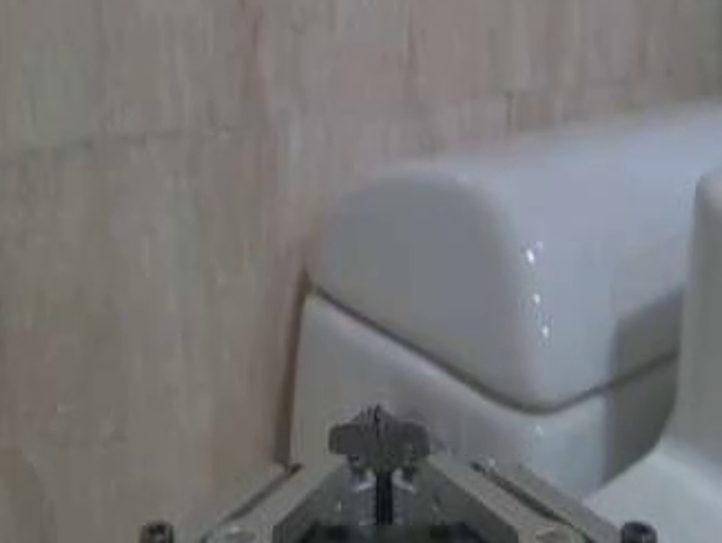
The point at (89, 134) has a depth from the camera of 31.9 cm.
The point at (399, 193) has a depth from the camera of 32.6 cm.
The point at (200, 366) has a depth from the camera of 36.7 cm.
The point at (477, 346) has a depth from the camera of 29.2 cm.
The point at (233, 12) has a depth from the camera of 35.9 cm.
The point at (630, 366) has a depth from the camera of 29.4 cm.
